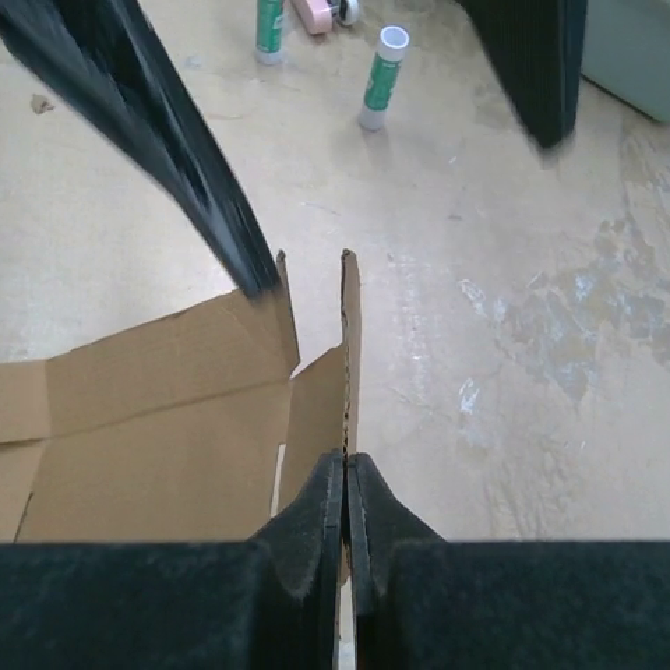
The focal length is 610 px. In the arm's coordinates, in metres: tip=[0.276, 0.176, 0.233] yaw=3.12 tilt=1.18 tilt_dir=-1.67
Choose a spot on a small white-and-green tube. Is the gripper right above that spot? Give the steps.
Small white-and-green tube: pixel (394, 35)
Going straight down, the gripper lands at: (279, 520)
Gap right in the picture ≈ 0.056 m
Gap up in the picture ≈ 0.304 m
Picture right, in the arm's axes = (cos(yaw), sin(yaw)) = (cos(3.12), sin(3.12)) = (-1.000, 0.022)
Picture up, in the arm's axes = (-sin(yaw), cos(yaw)) = (-0.022, -1.000)
Move = gap right × picture right + gap up × picture up = 0.056 × (-1.000, 0.022) + 0.304 × (-0.022, -1.000) = (-0.063, -0.303) m
Goal = tip + move = (0.276, 0.176) + (-0.063, -0.303) = (0.213, -0.127) m
Distance to move = √((-0.063)² + (-0.303)²) = 0.309 m
Lined up (within 0.02 m)? 0.309 ≥ 0.02, so no
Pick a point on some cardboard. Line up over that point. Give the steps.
Cardboard: pixel (136, 429)
Going straight down, the gripper lands at: (279, 520)
Gap right in the picture ≈ -0.086 m
Gap up in the picture ≈ 0.050 m
Picture right, in the arm's axes = (cos(yaw), sin(yaw)) = (cos(3.12), sin(3.12)) = (-1.000, 0.022)
Picture up, in the arm's axes = (-sin(yaw), cos(yaw)) = (-0.022, -1.000)
Move = gap right × picture right + gap up × picture up = -0.086 × (-1.000, 0.022) + 0.050 × (-0.022, -1.000) = (0.085, -0.052) m
Goal = tip + move = (0.276, 0.176) + (0.085, -0.052) = (0.361, 0.124) m
Distance to move = √(0.085² + (-0.052)²) = 0.100 m
Already lined up (within 0.02 m)? 0.100 ≥ 0.02, so no
